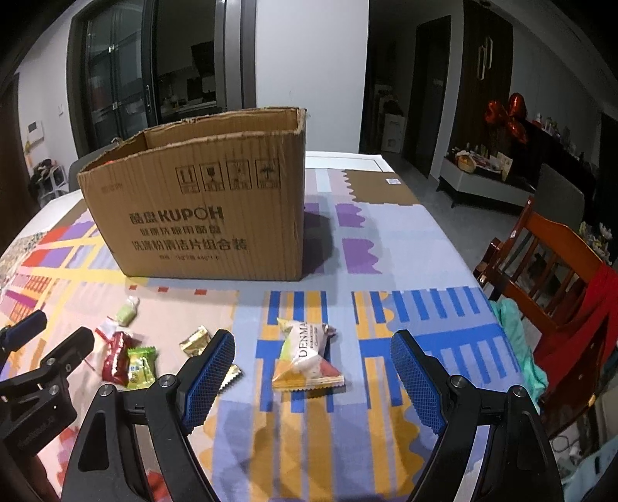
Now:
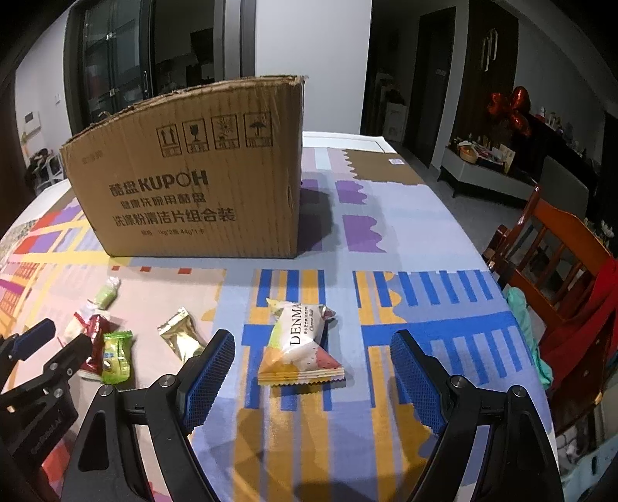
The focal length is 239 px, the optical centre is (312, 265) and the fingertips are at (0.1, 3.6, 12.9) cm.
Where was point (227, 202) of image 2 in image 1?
[240, 234]
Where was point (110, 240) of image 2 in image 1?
[128, 262]
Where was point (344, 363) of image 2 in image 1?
[344, 372]
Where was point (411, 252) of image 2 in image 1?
[405, 272]
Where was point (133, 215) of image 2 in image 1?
[151, 241]
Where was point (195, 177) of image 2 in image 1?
[212, 212]
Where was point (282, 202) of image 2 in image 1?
[289, 235]
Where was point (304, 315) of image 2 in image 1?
[310, 332]
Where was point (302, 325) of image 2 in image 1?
[308, 341]
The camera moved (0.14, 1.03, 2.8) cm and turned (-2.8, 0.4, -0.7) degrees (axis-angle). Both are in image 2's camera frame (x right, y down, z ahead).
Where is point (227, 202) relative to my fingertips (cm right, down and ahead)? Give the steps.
Same point in image 1: (240, 234)
Lens distortion: too large to triangulate
Estimated depth ≈ 16.6 cm
Right of the camera ≈ -6.3 cm
Down from the camera ≈ -4.7 cm
Offset = (right, down, depth) − fingertips = (-6.3, -4.7, 16.6) − (0.1, 3.6, 12.9) = (-6.4, -8.3, 3.7) cm
Between the fingers? no
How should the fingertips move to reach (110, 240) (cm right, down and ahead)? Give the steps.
Same point in image 1: (128, 262)
Lens distortion: too large to triangulate
Estimated depth ≈ 19.0 cm
Right of the camera ≈ -22.1 cm
Down from the camera ≈ -2.8 cm
Offset = (right, down, depth) − fingertips = (-22.1, -2.8, 19.0) − (0.1, 3.6, 12.9) = (-22.2, -6.4, 6.1) cm
Between the fingers? no
